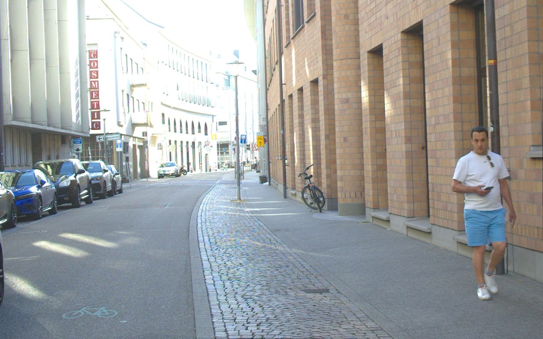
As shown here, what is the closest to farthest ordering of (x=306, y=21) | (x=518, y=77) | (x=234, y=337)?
(x=234, y=337) → (x=518, y=77) → (x=306, y=21)

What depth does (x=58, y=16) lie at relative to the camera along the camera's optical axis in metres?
47.2

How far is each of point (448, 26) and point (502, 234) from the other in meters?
5.12

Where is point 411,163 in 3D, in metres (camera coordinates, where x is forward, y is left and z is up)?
(16.60, -2.42, 0.04)

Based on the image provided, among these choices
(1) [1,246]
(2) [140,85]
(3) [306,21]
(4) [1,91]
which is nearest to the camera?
(1) [1,246]

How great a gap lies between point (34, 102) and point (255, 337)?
33.3 meters

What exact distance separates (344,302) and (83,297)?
9.50ft

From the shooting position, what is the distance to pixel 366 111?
21.9 metres

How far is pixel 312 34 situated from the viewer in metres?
27.7

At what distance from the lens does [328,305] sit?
33.3 ft

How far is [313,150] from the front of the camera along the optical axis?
29.8m

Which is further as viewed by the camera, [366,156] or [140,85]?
[140,85]

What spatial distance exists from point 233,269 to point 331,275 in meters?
1.42

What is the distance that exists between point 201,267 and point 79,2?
42.8m

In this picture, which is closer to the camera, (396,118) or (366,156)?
(396,118)

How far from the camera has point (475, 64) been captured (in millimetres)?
13399

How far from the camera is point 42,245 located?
17.2 meters

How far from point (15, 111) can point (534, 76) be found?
2874 centimetres

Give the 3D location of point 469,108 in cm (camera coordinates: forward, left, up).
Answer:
(1339, -277, 79)

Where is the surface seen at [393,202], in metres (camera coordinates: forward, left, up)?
(19.40, -2.47, -0.73)

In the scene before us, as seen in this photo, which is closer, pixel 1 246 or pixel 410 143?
pixel 1 246

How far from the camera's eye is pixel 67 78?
47.3m

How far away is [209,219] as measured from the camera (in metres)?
23.6
